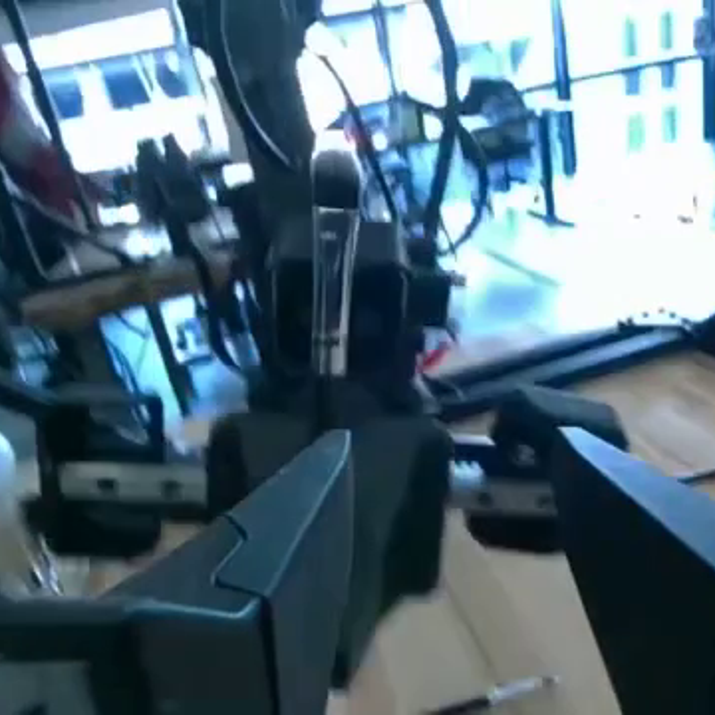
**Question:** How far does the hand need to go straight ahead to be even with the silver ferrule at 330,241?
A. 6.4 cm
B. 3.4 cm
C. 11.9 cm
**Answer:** C.

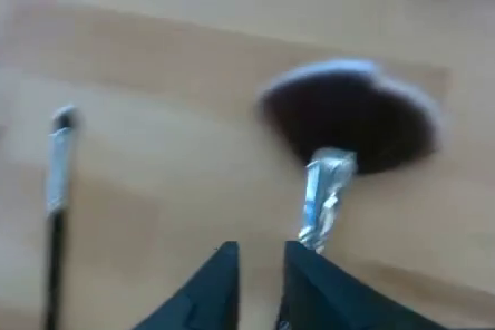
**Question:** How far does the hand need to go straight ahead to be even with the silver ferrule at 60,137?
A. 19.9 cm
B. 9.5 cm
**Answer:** B.

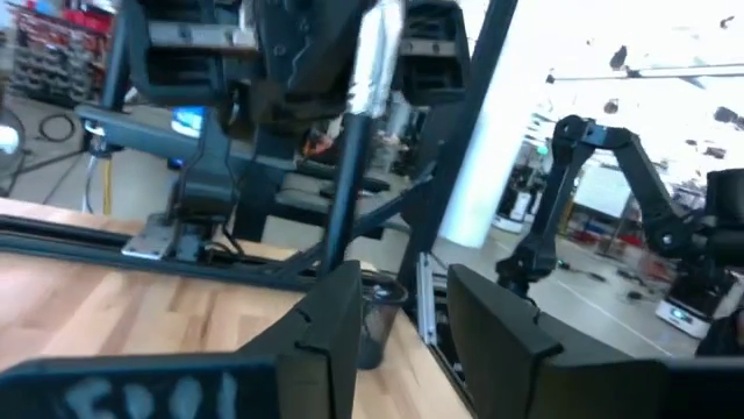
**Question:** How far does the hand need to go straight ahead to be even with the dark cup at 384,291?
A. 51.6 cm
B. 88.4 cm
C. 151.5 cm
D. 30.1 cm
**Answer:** D.

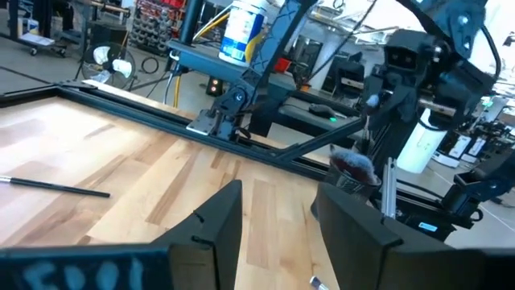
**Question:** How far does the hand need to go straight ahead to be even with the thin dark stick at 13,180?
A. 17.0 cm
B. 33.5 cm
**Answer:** A.

